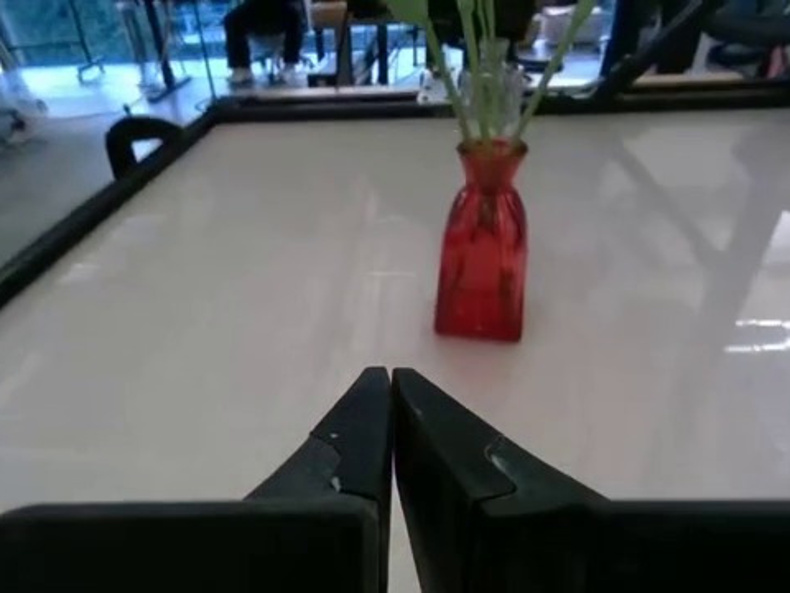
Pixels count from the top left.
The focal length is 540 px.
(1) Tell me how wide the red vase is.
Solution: My estimate is 4.4 cm.
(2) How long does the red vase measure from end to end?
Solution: Around 10.9 cm long.
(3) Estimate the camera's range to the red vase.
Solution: 29.3 cm, roughly.
